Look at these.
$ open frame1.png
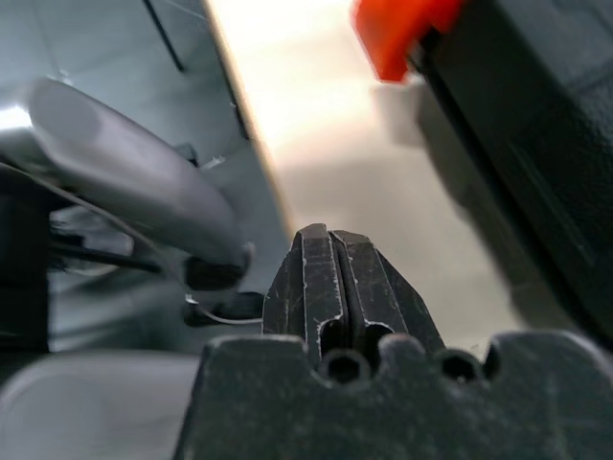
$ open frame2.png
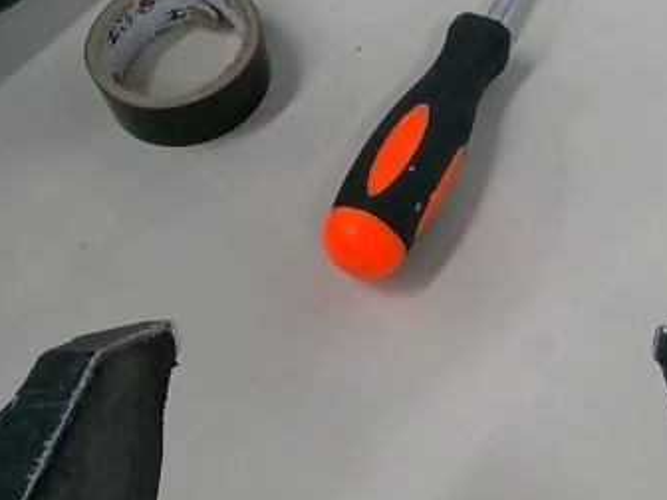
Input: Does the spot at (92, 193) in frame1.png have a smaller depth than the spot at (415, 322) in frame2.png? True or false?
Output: false
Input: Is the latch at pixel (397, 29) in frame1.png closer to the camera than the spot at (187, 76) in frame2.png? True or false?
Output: true
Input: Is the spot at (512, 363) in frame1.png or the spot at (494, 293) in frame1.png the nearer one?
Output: the spot at (512, 363) in frame1.png
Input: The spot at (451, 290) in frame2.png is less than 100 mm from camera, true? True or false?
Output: false
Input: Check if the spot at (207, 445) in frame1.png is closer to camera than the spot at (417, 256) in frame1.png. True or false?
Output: true
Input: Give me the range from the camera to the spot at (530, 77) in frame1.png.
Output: 102 mm
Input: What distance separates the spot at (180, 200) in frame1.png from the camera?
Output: 408 mm
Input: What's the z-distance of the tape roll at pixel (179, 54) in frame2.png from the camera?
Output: 252 mm
